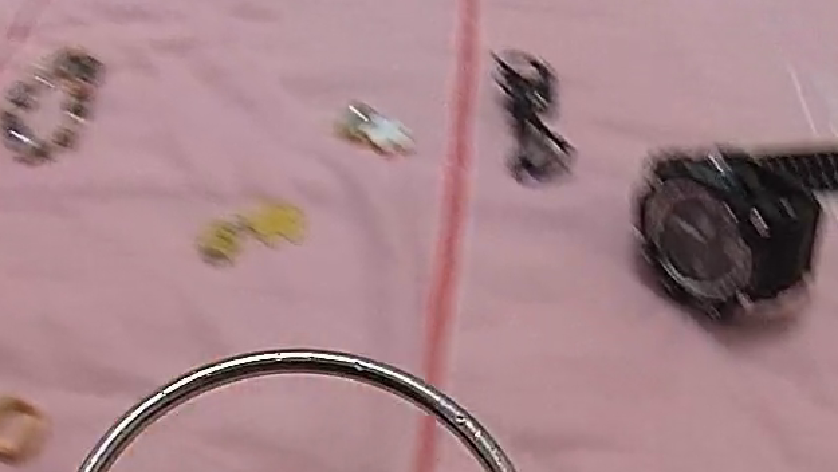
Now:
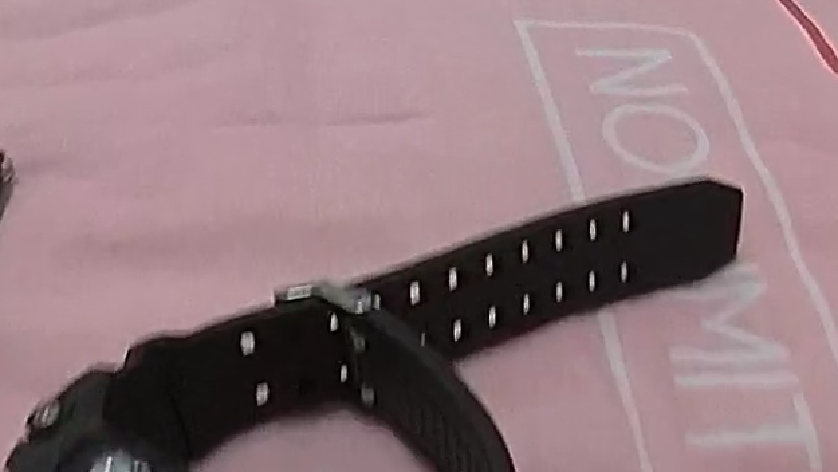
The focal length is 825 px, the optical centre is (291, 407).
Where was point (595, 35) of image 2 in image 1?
[826, 83]
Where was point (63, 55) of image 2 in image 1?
[558, 30]
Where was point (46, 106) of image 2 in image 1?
[558, 54]
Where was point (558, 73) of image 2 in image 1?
[809, 97]
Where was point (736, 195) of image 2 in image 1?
out of view
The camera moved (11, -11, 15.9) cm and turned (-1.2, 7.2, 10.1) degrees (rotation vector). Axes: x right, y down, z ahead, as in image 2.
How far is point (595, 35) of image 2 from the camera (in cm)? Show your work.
Match in image 1: (826, 83)
Lens distortion: too large to triangulate
Depth ≈ 17.8 cm
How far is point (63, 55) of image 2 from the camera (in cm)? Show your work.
Match in image 1: (558, 30)
Lens distortion: too large to triangulate
Depth ≈ 20.0 cm
